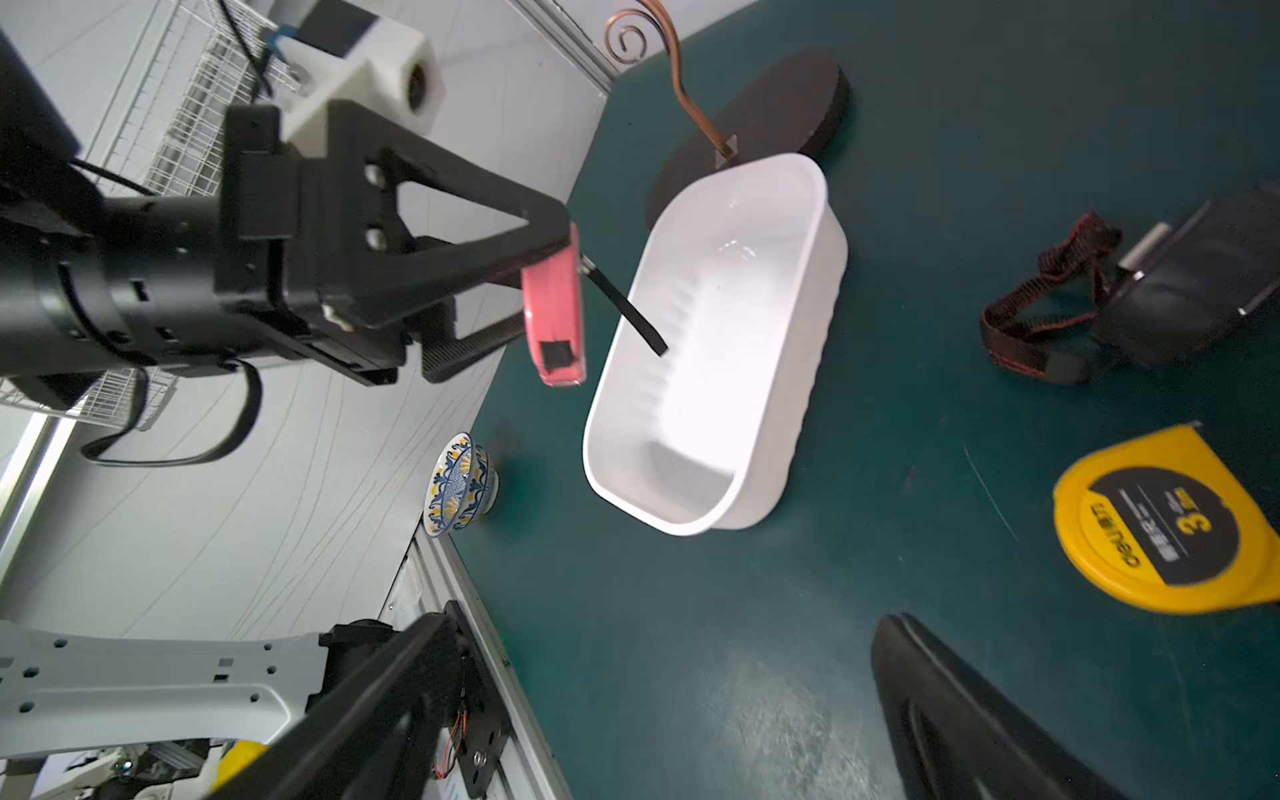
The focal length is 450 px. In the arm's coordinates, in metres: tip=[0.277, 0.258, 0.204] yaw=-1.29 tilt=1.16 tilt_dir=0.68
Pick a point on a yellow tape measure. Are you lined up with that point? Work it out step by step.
Yellow tape measure: at (1167, 535)
Going straight down, the gripper lands at: (921, 670)
Gap right in the picture ≈ 0.099 m
Gap up in the picture ≈ 0.038 m
Picture right, in the arm's axes = (cos(yaw), sin(yaw)) = (cos(-1.29), sin(-1.29)) = (0.277, -0.961)
Picture up, in the arm's axes = (-sin(yaw), cos(yaw)) = (0.961, 0.277)
Move = gap right · picture right + gap up · picture up = 0.099 · (0.277, -0.961) + 0.038 · (0.961, 0.277) = (0.064, -0.085) m
New position = tip + move = (0.277, 0.258) + (0.064, -0.085) = (0.341, 0.173) m
Length of the move = √(0.064² + (-0.085)²) = 0.106 m
Lined up (within 0.02 m)? 0.106 ≥ 0.02, so no
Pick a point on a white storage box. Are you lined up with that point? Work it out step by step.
White storage box: at (695, 418)
Going straight down, the gripper lands at: (921, 670)
Gap right in the picture ≈ -0.122 m
Gap up in the picture ≈ 0.170 m
Picture right, in the arm's axes = (cos(yaw), sin(yaw)) = (cos(-1.29), sin(-1.29)) = (0.277, -0.961)
Picture up, in the arm's axes = (-sin(yaw), cos(yaw)) = (0.961, 0.277)
Move = gap right · picture right + gap up · picture up = -0.122 · (0.277, -0.961) + 0.170 · (0.961, 0.277) = (0.130, 0.164) m
New position = tip + move = (0.277, 0.258) + (0.130, 0.164) = (0.407, 0.422) m
Length of the move = √(0.130² + 0.164²) = 0.209 m
Lined up (within 0.02 m)? 0.209 ≥ 0.02, so no
